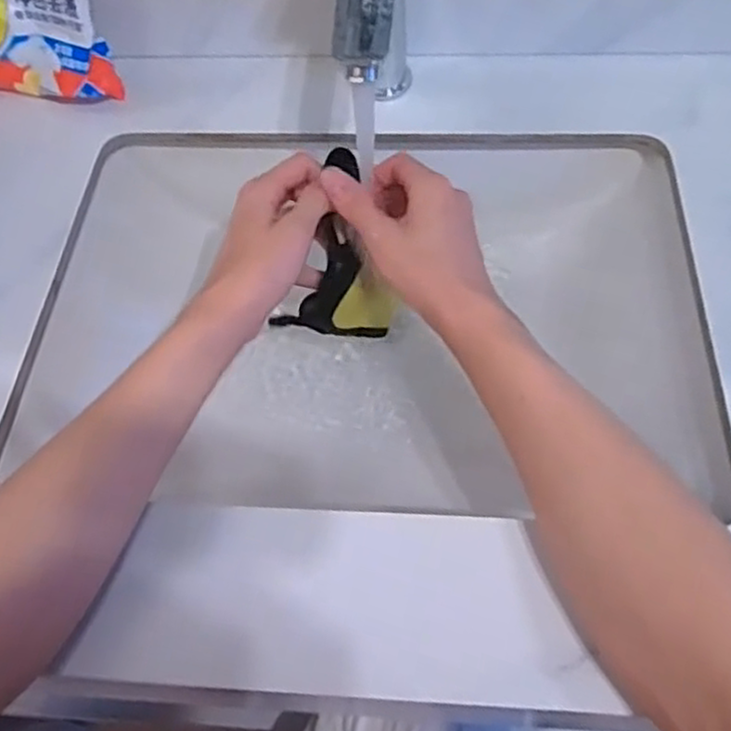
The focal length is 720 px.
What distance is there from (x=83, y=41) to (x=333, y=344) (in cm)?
30.4

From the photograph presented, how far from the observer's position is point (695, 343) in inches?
18.47

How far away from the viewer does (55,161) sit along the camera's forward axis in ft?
1.832

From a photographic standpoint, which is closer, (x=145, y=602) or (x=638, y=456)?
(x=638, y=456)

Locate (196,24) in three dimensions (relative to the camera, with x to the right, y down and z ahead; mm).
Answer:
(-142, -288, 590)

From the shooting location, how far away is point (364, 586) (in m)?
0.401

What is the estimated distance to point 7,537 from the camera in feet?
1.165

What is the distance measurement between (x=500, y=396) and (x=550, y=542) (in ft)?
0.270

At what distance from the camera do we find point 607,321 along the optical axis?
543mm

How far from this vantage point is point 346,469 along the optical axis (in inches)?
21.18

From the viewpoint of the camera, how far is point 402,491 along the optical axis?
0.519 meters

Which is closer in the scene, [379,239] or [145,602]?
[145,602]

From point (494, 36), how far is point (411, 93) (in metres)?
0.083

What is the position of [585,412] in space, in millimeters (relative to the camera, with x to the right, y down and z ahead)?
(115, 23, 375)

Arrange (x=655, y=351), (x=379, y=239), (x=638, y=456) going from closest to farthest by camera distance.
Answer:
1. (x=638, y=456)
2. (x=379, y=239)
3. (x=655, y=351)

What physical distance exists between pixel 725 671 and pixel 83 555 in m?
0.301

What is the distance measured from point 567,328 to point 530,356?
18.1cm

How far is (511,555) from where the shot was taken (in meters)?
0.397

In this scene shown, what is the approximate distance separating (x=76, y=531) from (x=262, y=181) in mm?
246

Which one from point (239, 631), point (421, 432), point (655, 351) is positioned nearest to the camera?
point (239, 631)

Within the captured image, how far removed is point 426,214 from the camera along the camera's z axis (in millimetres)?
452

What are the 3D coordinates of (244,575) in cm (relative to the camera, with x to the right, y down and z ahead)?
(-6.6, 11.4, 40.5)

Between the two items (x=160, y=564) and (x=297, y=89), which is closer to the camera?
(x=160, y=564)
